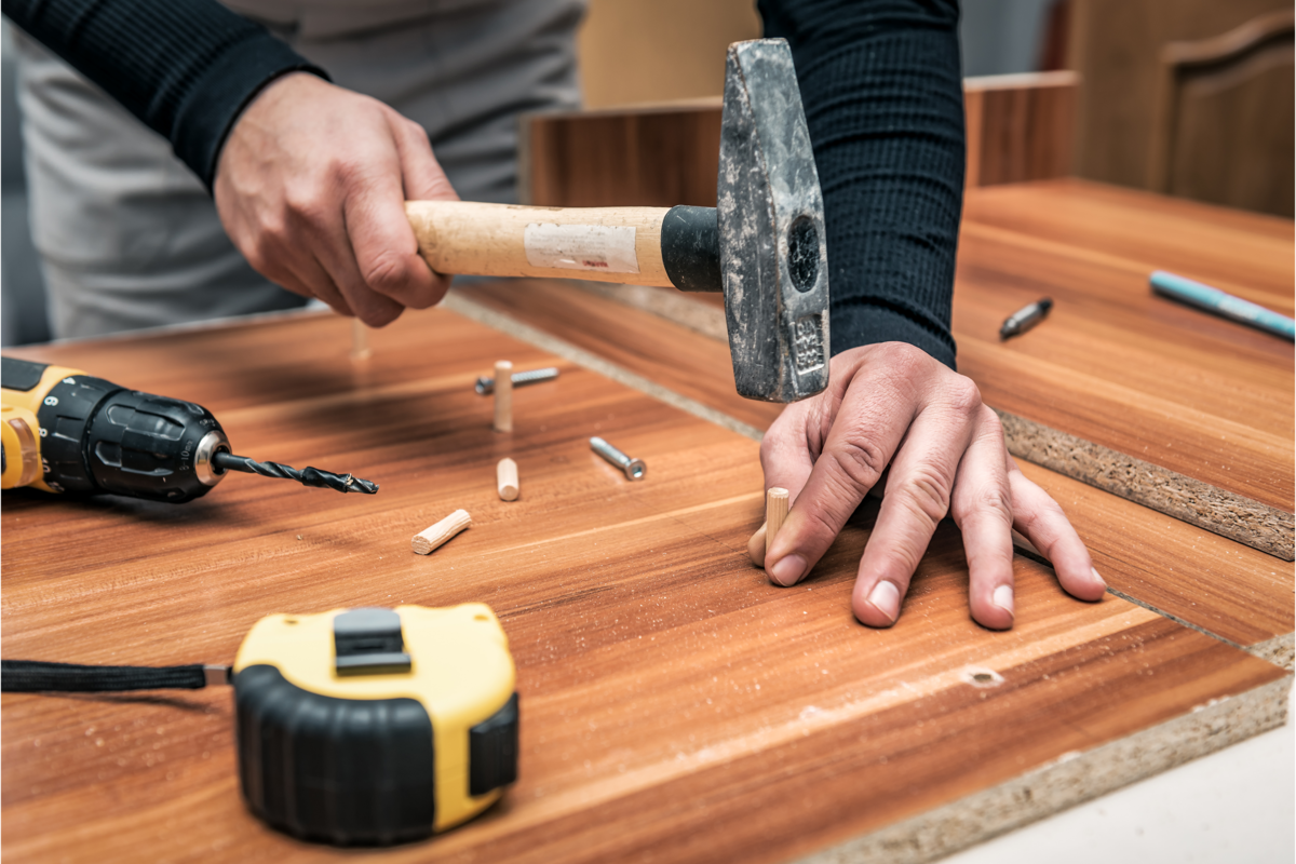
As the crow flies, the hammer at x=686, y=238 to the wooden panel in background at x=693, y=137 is 15.5 inches.
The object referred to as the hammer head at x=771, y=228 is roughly 4.6 inches long.
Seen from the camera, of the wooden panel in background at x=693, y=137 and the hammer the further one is the wooden panel in background.
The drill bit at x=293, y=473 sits 20.9 inches from the camera.
